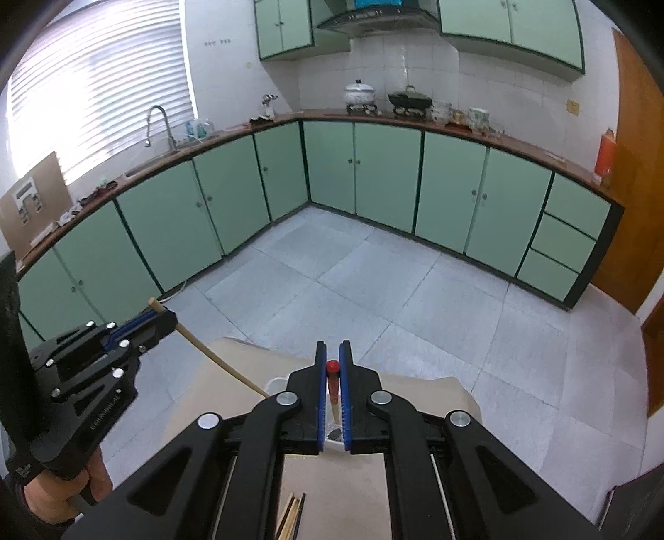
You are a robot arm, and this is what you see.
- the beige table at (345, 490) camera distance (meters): 0.319
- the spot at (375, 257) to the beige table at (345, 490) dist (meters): 1.356
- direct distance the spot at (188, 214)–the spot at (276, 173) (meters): 0.713
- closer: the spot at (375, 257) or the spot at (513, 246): spot at (513, 246)
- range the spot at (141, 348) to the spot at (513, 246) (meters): 1.568
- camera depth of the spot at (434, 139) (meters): 1.134
